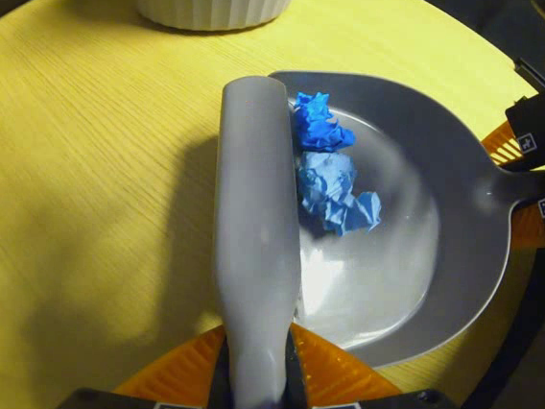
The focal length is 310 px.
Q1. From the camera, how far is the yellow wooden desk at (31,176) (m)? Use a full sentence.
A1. Along the camera's viewing axis, the yellow wooden desk at (31,176) is 0.190 meters out.

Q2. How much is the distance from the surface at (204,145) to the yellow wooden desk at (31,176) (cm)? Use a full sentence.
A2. The real-world distance between the surface at (204,145) and the yellow wooden desk at (31,176) is approximately 14.9 centimeters.

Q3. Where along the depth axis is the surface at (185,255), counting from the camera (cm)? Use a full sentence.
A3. The range from the camera to the surface at (185,255) is 19.4 centimeters.

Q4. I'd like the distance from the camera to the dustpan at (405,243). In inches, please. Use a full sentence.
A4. Looking through the camera, the dustpan at (405,243) is about 8.3 inches away.

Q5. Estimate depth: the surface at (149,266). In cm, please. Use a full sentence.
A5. Measured from the camera, the surface at (149,266) is 18.7 centimeters away.

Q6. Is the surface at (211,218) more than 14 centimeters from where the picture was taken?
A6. Yes

